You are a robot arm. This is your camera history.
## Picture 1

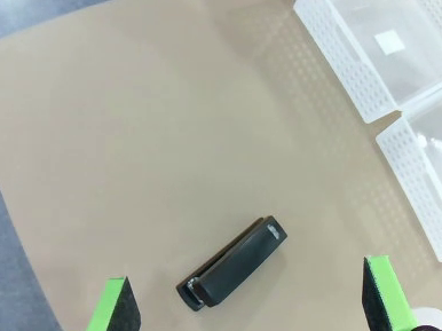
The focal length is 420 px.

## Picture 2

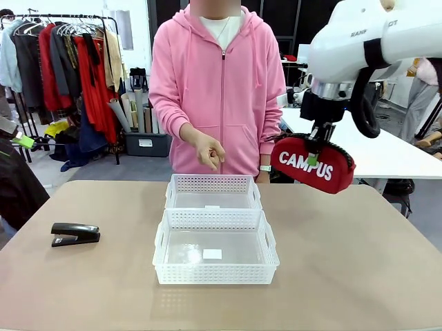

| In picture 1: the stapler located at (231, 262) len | 0.12 meters |
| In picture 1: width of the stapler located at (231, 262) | 0.04 meters |
